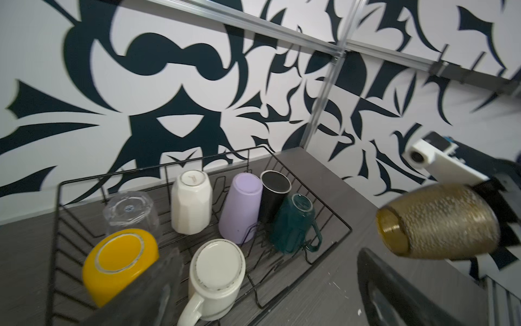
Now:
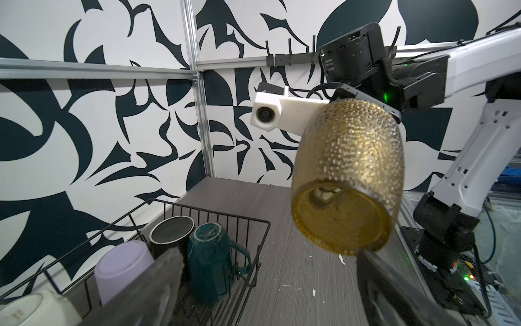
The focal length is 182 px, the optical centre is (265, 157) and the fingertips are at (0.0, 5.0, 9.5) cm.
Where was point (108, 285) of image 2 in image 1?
[236, 196]
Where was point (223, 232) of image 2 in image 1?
[312, 211]
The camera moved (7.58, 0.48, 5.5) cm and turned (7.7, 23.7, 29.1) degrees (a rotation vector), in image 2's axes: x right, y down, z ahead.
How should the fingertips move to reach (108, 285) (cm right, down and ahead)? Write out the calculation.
Same point in image 1: (236, 196)
Lens distortion: small
Corrected for the turn = (236, 196) rotated by (-7.7, -23.7, -29.1) degrees = (185, 262)
Shift in x = 185 - 108 = 77 px
Pixels from centre = 185 - 265 = -80 px
Depth = (focal length · move right - pixels from centre · move ahead) / shift = (182 · 7.58 - (-80) · 5.5) / 77 = (1379.56 - (-440)) / 77 = 1819.56 / 77 = 23.6 cm
Right of the camera ≈ -20.4 cm
Down from the camera ≈ 15.7 cm
Offset = (right, down, depth) - fingertips = (-20.4, 15.7, 23.6) - (0.0, 5.0, 9.5) = (-20.4, 10.7, 14.1) cm
Would the fingertips close on that exact spot? no
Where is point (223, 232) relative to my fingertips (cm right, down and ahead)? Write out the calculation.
Same point in image 1: (312, 211)
Lens distortion: small
Corrected for the turn = (312, 211) rotated by (-7.7, -23.7, -29.1) degrees = (265, 223)
Shift in x = 265 - 223 = 42 px
Pixels from centre = 265 - 265 = 0 px
Depth = (focal length · move right - pixels from centre · move ahead) / shift = (182 · 7.58 - 0 · 5.5) / 42 = (1379.56 - 0) / 42 = 1379.56 / 42 = 32.8 cm
Right of the camera ≈ -7.6 cm
Down from the camera ≈ 12.8 cm
Offset = (right, down, depth) - fingertips = (-7.6, 12.8, 32.8) - (0.0, 5.0, 9.5) = (-7.6, 7.8, 23.3) cm
Would the fingertips close on that exact spot? no
